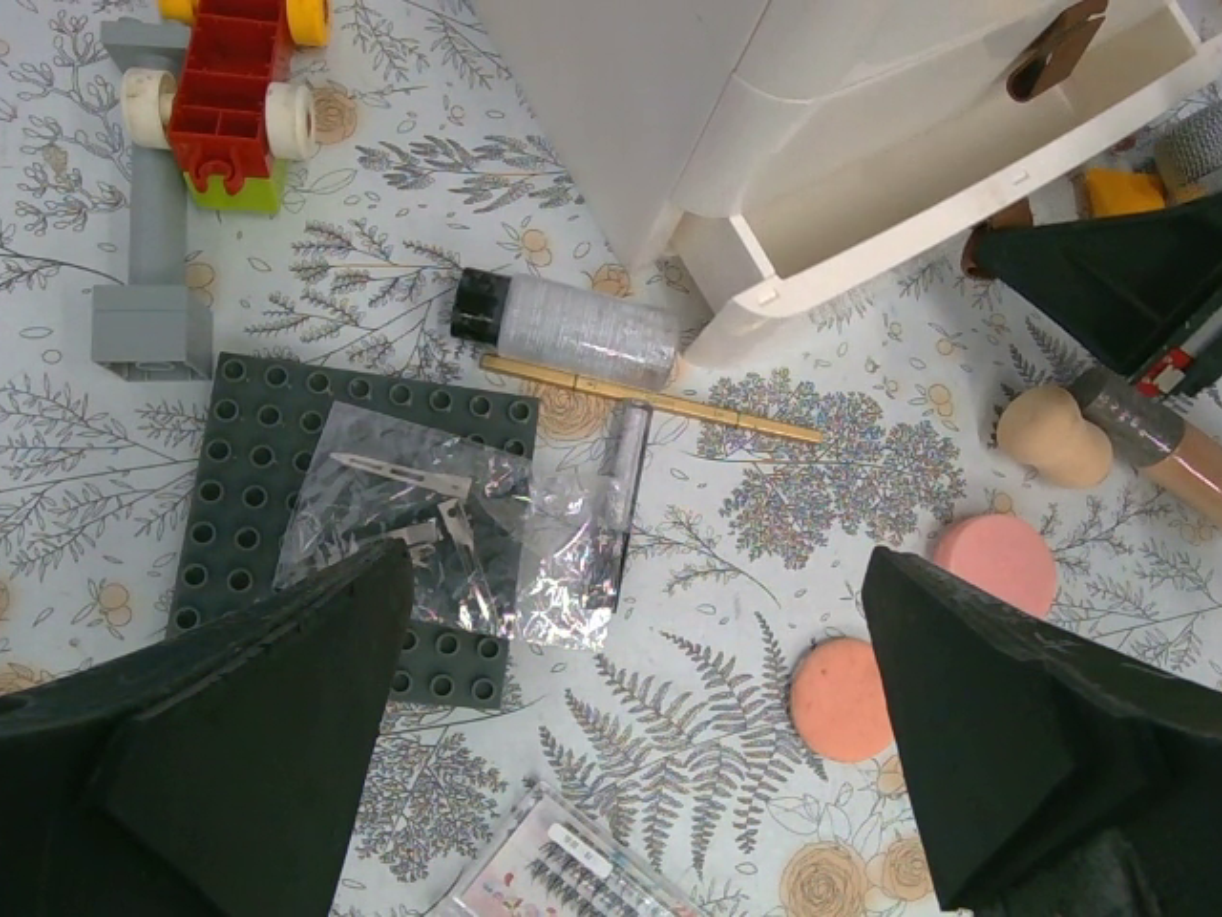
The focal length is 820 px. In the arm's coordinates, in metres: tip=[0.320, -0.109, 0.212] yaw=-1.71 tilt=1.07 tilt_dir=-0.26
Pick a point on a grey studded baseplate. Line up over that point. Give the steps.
Grey studded baseplate: pixel (275, 396)
Spot straight below the gripper: (546, 597)
Offset right in the picture: about -0.107 m
Offset up in the picture: about 0.076 m
Picture right, in the arm's axes = (cos(yaw), sin(yaw)) = (cos(-1.71), sin(-1.71)) = (-0.139, -0.990)
Picture up, in the arm's axes = (-sin(yaw), cos(yaw)) = (0.990, -0.139)
Move = offset right * picture right + offset up * picture up = -0.107 * (-0.139, -0.990) + 0.076 * (0.990, -0.139) = (0.090, 0.095) m
Target = tip + move = (0.320, -0.109) + (0.090, 0.095) = (0.410, -0.014) m
Length of the move = sqrt(0.090^2 + 0.095^2) = 0.131 m
Already lined up (within 0.02 m)? 0.131 >= 0.02, so no
